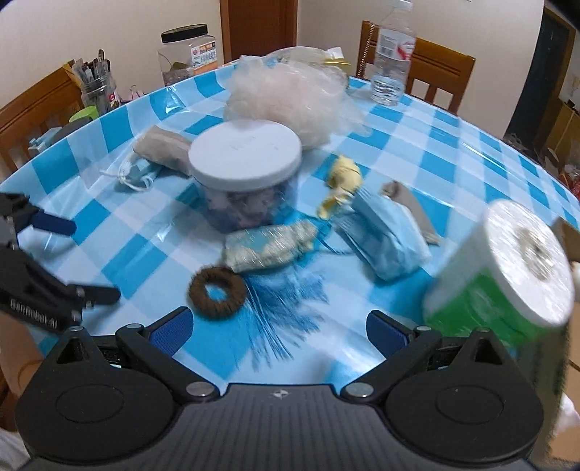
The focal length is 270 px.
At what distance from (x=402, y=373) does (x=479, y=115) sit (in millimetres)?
2145

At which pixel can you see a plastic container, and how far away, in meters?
(188, 50), 0.371 meters

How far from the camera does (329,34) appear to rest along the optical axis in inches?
61.21

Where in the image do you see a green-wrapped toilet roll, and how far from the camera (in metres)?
(508, 272), 0.110 metres

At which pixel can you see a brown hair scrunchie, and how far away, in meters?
(218, 291), 0.208 meters

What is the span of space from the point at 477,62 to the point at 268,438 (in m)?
2.12

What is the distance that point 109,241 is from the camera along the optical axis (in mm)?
239

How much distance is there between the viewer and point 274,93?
22.9 centimetres

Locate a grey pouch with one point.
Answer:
(164, 149)

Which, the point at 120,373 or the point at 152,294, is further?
the point at 152,294

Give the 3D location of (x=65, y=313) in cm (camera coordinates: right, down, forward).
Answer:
(-12.9, 3.8, 11.9)

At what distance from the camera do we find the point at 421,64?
0.62m

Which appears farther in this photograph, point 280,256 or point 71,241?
point 71,241

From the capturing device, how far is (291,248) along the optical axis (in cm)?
21.0

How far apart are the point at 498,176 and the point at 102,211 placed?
0.58 metres

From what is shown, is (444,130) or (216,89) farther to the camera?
(216,89)

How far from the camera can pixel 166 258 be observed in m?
0.23

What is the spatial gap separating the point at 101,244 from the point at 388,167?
0.35 metres

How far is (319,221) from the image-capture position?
0.26 metres

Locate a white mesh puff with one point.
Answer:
(285,93)

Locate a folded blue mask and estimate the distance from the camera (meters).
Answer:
(385,237), 0.208 meters

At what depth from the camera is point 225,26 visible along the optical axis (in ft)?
3.60

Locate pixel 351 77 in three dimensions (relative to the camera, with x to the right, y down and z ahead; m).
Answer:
(0.162, -0.396, 0.521)
